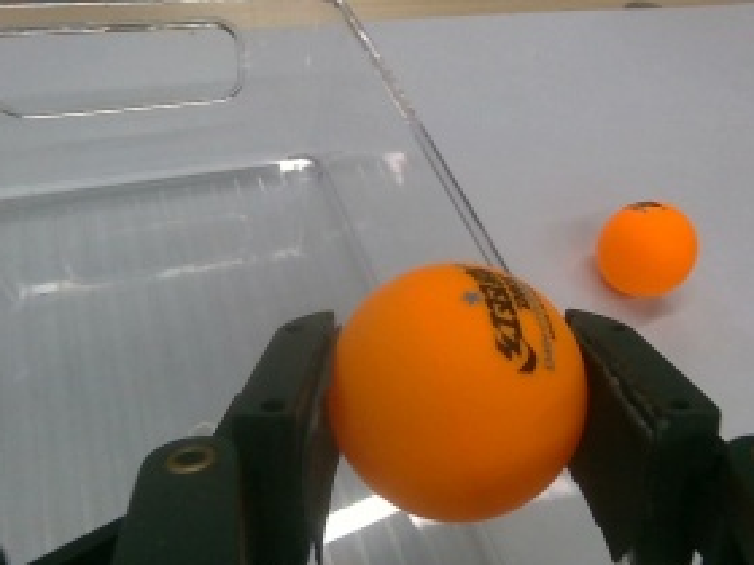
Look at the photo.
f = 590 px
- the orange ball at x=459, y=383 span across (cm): 3
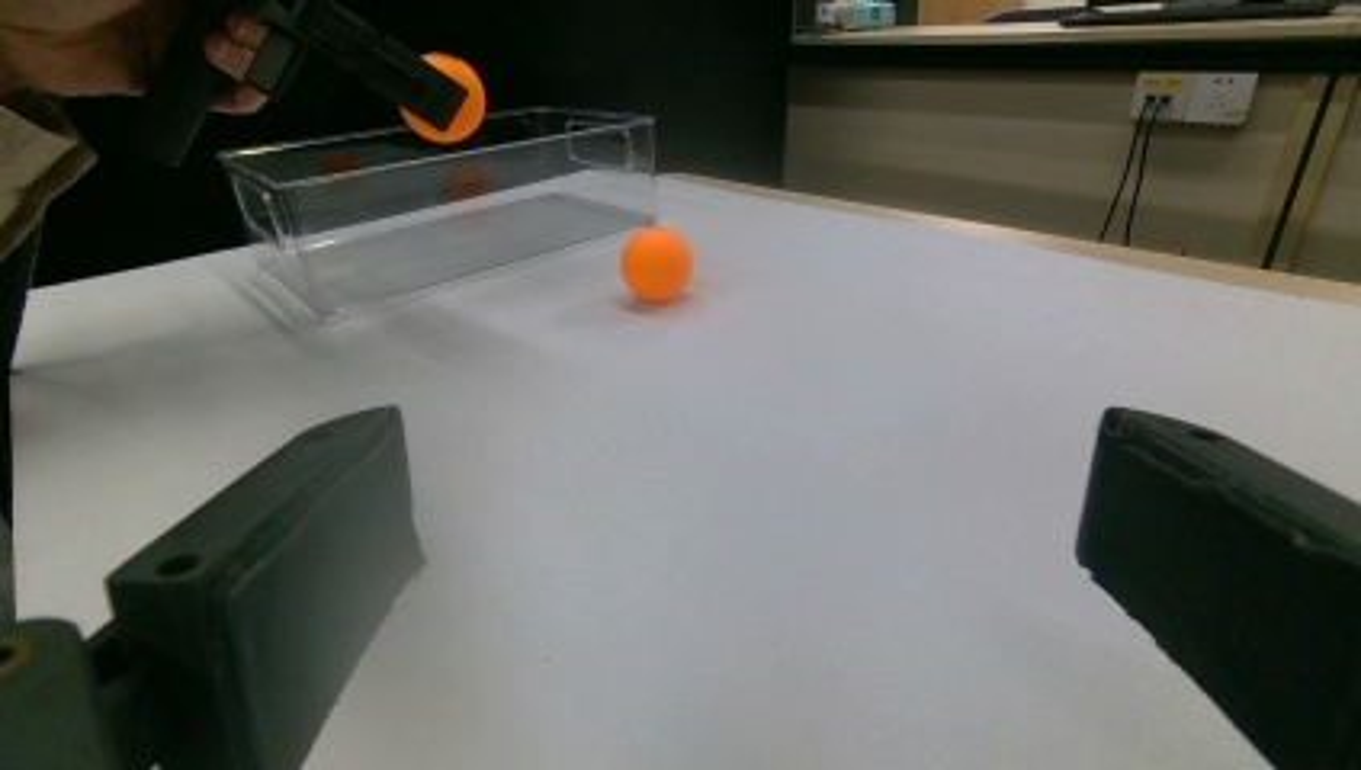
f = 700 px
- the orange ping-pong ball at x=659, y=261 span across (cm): 4
